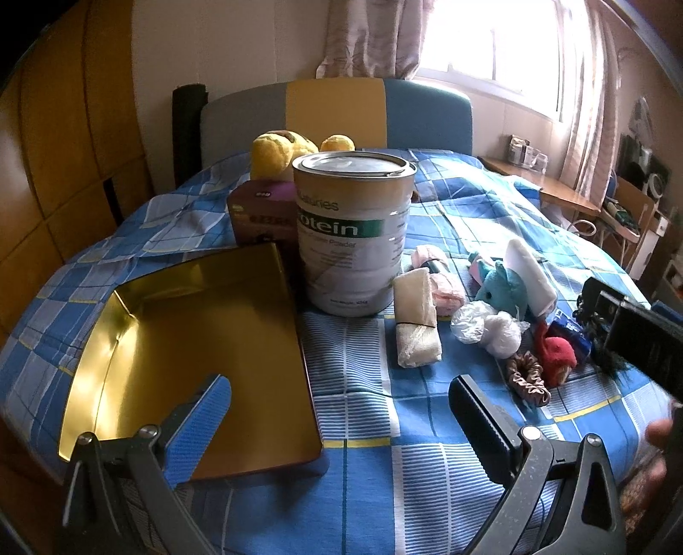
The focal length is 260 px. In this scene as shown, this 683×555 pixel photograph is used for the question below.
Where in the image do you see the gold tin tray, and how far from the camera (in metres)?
(192, 354), 0.262 metres

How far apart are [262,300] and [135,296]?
21.4 cm

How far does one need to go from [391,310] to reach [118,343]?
15.09 inches

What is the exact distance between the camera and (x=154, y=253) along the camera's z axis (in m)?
0.43

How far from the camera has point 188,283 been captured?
33.3 centimetres

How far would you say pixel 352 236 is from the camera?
23.6 cm

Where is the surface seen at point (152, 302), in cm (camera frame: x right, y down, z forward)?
(-28.6, 0.6, 32.8)

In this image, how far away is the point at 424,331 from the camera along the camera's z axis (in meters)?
0.25

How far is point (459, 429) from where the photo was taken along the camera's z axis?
0.637ft

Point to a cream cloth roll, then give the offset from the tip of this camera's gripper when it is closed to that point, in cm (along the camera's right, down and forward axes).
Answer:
[416, 329], offset (7.8, -0.3, 12.4)

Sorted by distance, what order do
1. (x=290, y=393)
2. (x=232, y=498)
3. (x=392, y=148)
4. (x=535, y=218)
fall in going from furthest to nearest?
(x=392, y=148)
(x=535, y=218)
(x=290, y=393)
(x=232, y=498)

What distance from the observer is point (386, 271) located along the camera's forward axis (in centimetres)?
27.7

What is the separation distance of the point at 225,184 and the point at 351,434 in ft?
2.38

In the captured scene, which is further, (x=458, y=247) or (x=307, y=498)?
(x=458, y=247)

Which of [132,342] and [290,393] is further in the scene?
[132,342]

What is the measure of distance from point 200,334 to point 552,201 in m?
1.17

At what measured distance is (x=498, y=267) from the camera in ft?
0.89

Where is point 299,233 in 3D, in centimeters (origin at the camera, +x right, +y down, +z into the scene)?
(-4.3, -6.9, 27.6)

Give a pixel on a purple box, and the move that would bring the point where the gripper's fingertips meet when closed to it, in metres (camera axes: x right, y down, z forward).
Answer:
(261, 214), offset (-0.097, -0.139, 0.174)

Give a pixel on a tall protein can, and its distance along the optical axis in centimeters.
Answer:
[354,231], 23.2 centimeters

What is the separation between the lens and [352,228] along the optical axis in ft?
0.76
